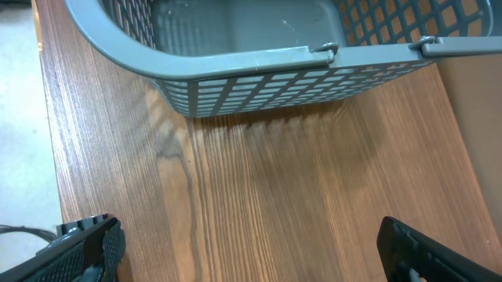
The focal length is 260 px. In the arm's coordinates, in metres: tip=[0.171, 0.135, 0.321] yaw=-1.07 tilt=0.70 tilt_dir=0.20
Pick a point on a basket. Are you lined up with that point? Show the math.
Basket: at (236, 56)
Where the gripper would land if it went straight down: (201, 203)
Error right in the picture ≈ 0.004 m
Error up in the picture ≈ 0.106 m
Picture right, in the arm's axes = (cos(yaw), sin(yaw)) = (cos(-1.07), sin(-1.07)) = (0.480, -0.877)
Picture up, in the arm's axes = (-sin(yaw), cos(yaw)) = (0.877, 0.480)
Move = error right * picture right + error up * picture up = 0.004 * (0.480, -0.877) + 0.106 * (0.877, 0.480) = (0.095, 0.047) m
Goal = tip + move = (0.171, 0.135) + (0.095, 0.047) = (0.266, 0.182) m
Distance to move = sqrt(0.095^2 + 0.047^2) = 0.106 m
Lined up (within 0.02 m)? 0.106 >= 0.02, so no
